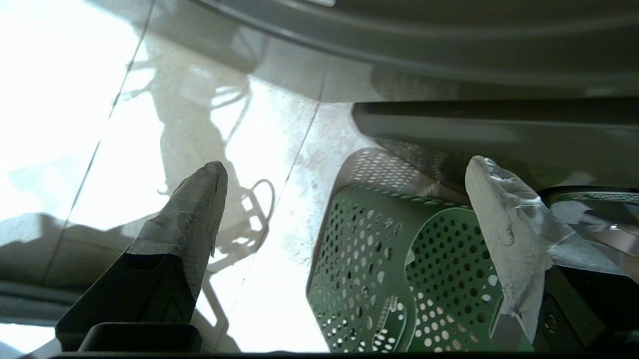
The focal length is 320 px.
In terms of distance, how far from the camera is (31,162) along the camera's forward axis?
508mm

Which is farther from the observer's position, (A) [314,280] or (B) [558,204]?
(A) [314,280]

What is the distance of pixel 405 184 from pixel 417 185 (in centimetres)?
3.3

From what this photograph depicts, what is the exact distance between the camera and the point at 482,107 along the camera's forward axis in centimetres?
39.5

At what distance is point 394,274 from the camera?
1.523 feet

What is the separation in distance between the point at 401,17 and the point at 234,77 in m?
0.41

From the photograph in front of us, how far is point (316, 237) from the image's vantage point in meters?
0.74

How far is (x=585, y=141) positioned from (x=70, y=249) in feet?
2.44

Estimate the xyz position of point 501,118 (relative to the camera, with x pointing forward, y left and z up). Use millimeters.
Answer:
(371, -209, 71)

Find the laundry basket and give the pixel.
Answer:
[400, 279]

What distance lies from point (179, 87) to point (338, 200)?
1.234 ft

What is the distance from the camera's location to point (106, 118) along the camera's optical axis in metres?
0.54

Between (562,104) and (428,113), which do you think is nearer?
(562,104)

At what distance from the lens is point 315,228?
0.73 m

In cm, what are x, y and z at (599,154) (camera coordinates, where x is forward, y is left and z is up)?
(31.0, -27.1, 2.5)

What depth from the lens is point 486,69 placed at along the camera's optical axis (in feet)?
0.89

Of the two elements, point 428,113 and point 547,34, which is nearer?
point 547,34

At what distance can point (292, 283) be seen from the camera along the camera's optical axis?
741 mm
